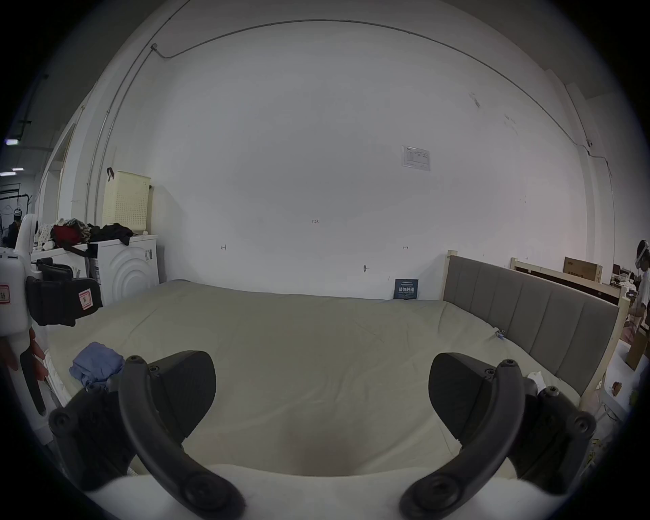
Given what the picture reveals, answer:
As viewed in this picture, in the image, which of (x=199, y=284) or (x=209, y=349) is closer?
(x=209, y=349)

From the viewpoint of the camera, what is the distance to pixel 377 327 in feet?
2.558

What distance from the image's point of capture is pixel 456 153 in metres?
1.091

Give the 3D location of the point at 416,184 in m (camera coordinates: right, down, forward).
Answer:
(0.617, -0.511, 1.140)

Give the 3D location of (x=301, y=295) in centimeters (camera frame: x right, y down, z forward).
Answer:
(-14.6, 21.3, 116.8)

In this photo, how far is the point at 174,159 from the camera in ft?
3.665

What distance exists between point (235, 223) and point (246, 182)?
28.2cm

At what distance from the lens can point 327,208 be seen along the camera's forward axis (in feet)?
3.856

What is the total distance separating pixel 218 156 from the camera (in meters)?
1.123

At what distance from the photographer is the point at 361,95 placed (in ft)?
3.418

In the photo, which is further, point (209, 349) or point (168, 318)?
point (168, 318)

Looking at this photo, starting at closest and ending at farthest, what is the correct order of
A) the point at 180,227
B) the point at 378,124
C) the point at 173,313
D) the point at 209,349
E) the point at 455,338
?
the point at 209,349 < the point at 455,338 < the point at 173,313 < the point at 378,124 < the point at 180,227

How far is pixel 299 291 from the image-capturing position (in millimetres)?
1251

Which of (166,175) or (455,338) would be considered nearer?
(455,338)

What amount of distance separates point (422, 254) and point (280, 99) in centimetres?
151.8

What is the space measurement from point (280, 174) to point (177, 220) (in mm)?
899

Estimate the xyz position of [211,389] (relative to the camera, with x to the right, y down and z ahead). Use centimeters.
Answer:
(-5.7, 6.4, 7.1)

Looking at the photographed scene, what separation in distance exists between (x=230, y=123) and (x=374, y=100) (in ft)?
3.525

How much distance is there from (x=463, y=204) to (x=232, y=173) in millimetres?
1676

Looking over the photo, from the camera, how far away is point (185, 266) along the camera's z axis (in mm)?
1243

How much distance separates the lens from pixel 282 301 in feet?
3.373

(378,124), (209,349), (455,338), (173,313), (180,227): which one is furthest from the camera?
(180,227)

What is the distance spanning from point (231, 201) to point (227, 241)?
0.276 m
